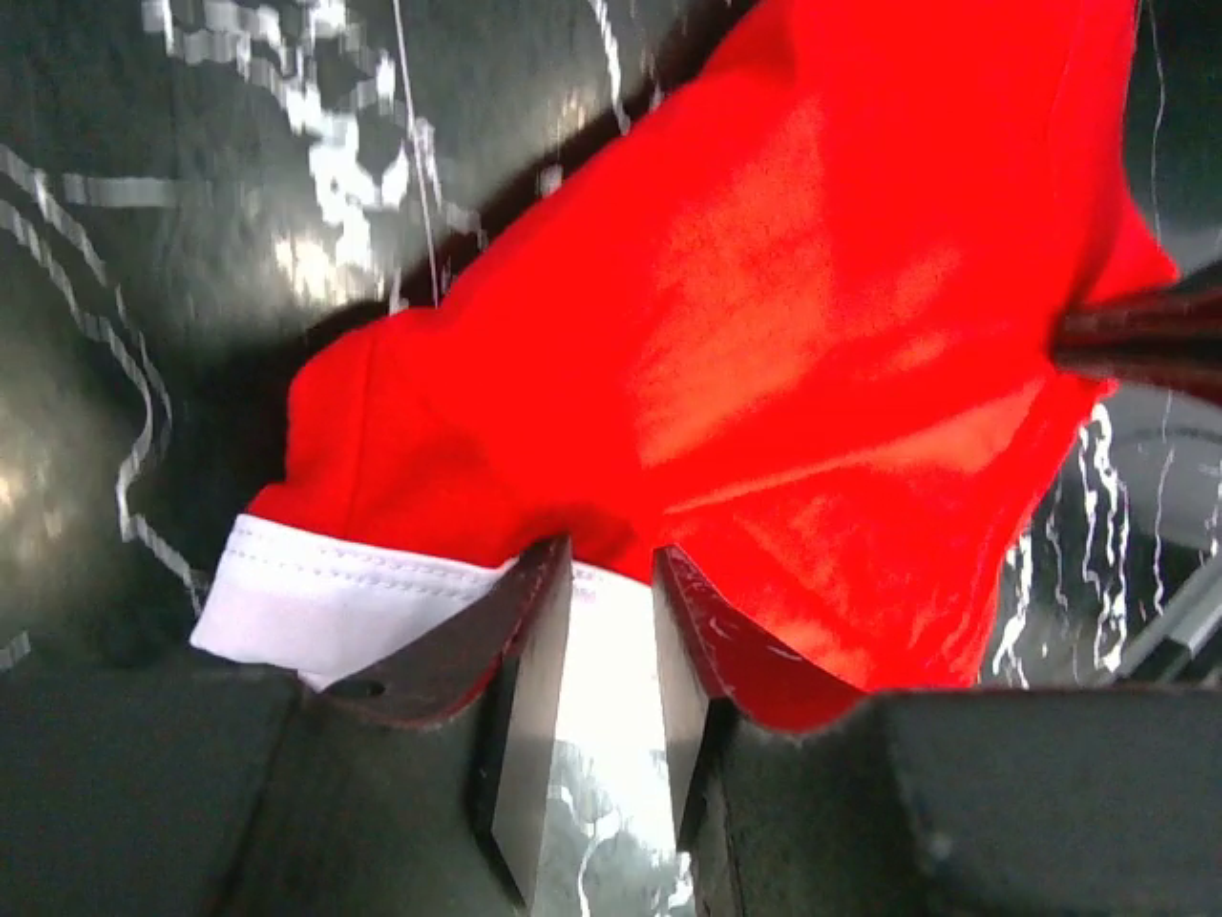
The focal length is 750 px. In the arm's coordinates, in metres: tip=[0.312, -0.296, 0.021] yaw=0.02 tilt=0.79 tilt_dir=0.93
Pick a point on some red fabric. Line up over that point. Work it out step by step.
Red fabric: pixel (757, 344)
Where the gripper would land: (604, 561)
Error right in the picture ≈ 0.037 m
Error up in the picture ≈ 0.041 m
Picture right, in the arm's axes = (cos(yaw), sin(yaw)) = (cos(0.02), sin(0.02)) = (1.000, 0.020)
Picture up, in the arm's axes = (-sin(yaw), cos(yaw)) = (-0.020, 1.000)
Move = error right * picture right + error up * picture up = 0.037 * (1.000, 0.020) + 0.041 * (-0.020, 1.000) = (0.036, 0.042) m
New position = tip + move = (0.312, -0.296) + (0.036, 0.042) = (0.348, -0.254) m
Distance to move = sqrt(0.036^2 + 0.042^2) = 0.055 m
Lined up already (within 0.02 m)? 0.055 >= 0.02, so no
